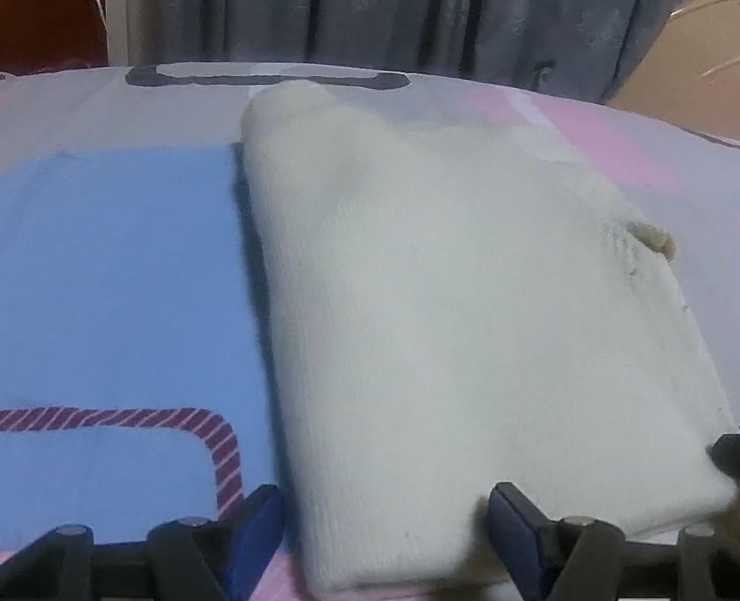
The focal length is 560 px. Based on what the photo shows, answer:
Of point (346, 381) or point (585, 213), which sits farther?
point (585, 213)

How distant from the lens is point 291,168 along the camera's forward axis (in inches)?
9.27

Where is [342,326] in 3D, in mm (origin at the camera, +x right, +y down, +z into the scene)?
(-8, 8, 172)

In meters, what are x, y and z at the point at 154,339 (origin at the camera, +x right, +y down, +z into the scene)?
(-0.076, 0.012, 0.187)

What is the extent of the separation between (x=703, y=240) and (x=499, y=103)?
0.720 feet

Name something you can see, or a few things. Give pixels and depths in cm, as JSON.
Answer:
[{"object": "patterned bed sheet", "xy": [54, 280], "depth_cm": 20.6}, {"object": "cream knit garment", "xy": [465, 325], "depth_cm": 18.1}]

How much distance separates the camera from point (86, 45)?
3.600 ft

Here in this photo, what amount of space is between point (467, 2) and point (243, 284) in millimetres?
1245

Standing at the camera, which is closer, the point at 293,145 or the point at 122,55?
the point at 293,145

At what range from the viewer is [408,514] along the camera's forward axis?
13.1 centimetres

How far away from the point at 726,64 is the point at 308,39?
120.5 cm

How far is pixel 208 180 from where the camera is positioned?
0.284 m

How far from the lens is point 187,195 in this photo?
268 mm

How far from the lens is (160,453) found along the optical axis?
0.491 ft

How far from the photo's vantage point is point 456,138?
0.918ft

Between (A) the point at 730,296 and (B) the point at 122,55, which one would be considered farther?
(B) the point at 122,55

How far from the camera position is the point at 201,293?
208 mm

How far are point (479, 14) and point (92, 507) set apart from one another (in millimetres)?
1334
